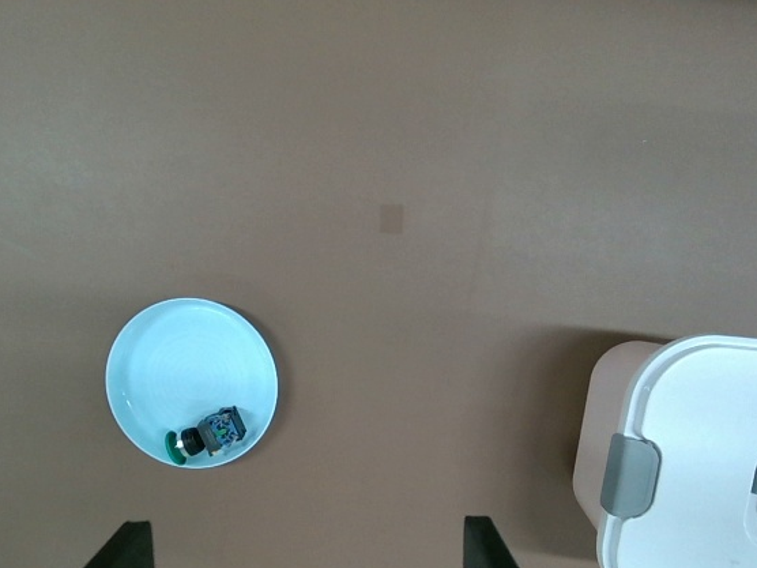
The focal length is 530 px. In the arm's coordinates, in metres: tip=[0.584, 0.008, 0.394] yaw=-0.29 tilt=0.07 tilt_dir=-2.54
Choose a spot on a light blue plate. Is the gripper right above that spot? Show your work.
Light blue plate: at (187, 358)
Spot straight below the gripper: (351, 335)
Gap right in the image ≈ -0.178 m
Gap up in the image ≈ -0.023 m
Image right, in the arm's axes = (cos(yaw), sin(yaw)) = (cos(-0.29), sin(-0.29)) = (0.958, -0.286)
Image up, in the arm's axes = (-sin(yaw), cos(yaw)) = (0.286, 0.958)
Move = gap right · image right + gap up · image up = -0.178 · (0.958, -0.286) + (-0.023) · (0.286, 0.958) = (-0.177, 0.029) m
Target = tip + move = (0.584, 0.008) + (-0.177, 0.029) = (0.407, 0.037) m
Distance to move = √((-0.177)² + 0.029²) = 0.179 m
Lined up (within 0.02 m)? 0.179 ≥ 0.02, so no
